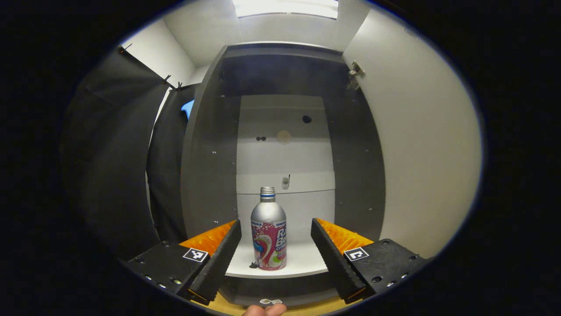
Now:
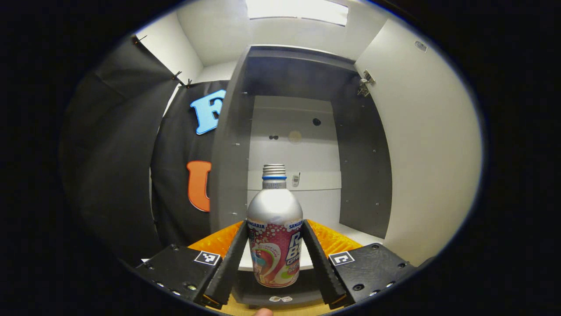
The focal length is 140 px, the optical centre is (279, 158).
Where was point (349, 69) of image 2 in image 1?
[337, 61]
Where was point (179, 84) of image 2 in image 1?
[170, 88]
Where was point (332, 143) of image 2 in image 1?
[324, 141]
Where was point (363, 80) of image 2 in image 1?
[351, 72]
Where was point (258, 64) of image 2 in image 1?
[238, 63]
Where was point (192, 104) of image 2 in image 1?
[183, 108]
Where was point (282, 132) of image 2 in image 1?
[270, 132]
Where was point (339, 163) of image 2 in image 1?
[332, 162]
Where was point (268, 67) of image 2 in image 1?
[249, 66]
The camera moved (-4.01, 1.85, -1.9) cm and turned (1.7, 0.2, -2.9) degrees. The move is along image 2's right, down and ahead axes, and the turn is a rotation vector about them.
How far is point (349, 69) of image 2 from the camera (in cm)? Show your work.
In image 1: (337, 61)
Lens distortion: too large to triangulate
Depth ≈ 30.8 cm
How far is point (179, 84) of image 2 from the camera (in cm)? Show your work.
In image 1: (170, 88)
Lens distortion: too large to triangulate
Depth ≈ 72.3 cm
